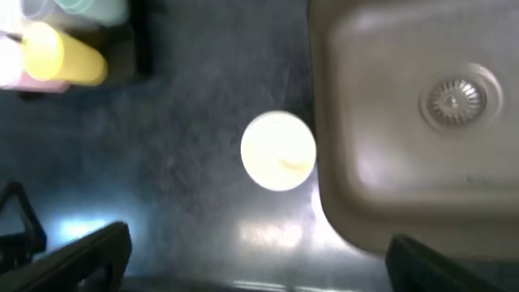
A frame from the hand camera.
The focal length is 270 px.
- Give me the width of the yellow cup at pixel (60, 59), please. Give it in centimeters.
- 6.7 cm.
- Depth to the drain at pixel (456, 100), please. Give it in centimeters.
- 41.3 cm.
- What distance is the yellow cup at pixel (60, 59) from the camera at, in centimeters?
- 37.0 cm.
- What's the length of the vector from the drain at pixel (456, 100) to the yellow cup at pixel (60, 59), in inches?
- 23.4 in.
